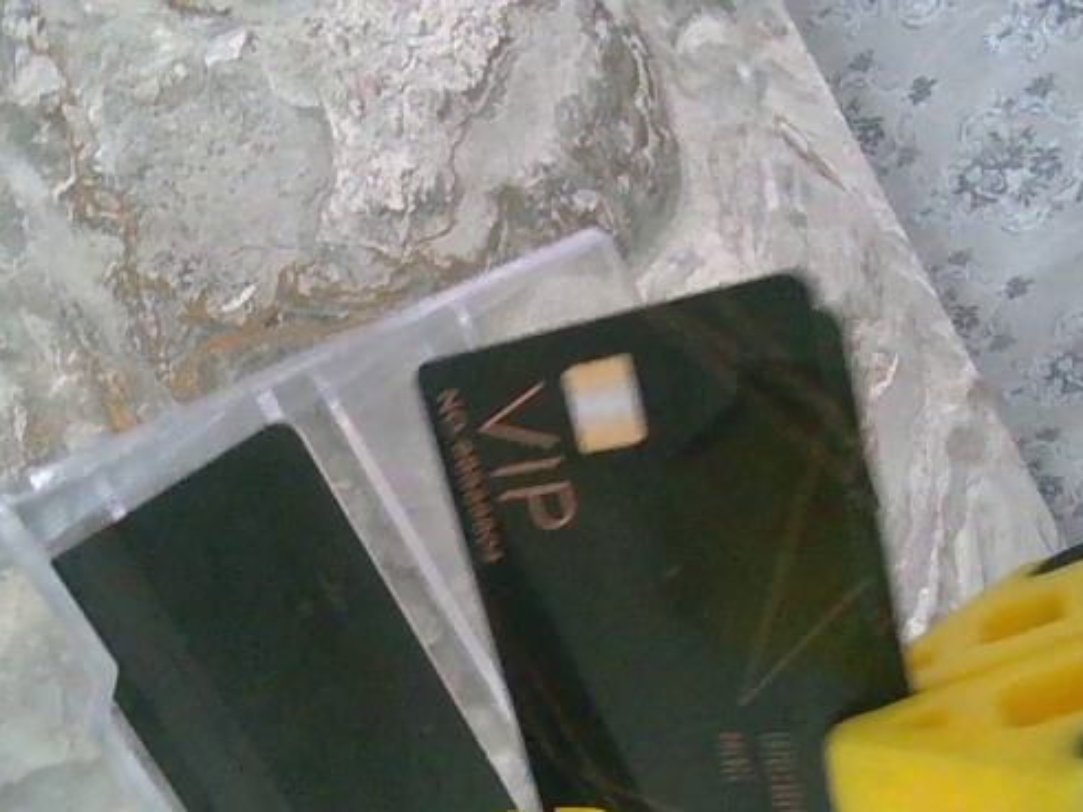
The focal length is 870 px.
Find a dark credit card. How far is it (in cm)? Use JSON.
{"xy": [653, 464], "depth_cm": 10.8}
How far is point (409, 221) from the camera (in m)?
0.20
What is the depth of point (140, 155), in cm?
16.4
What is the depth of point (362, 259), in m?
0.19
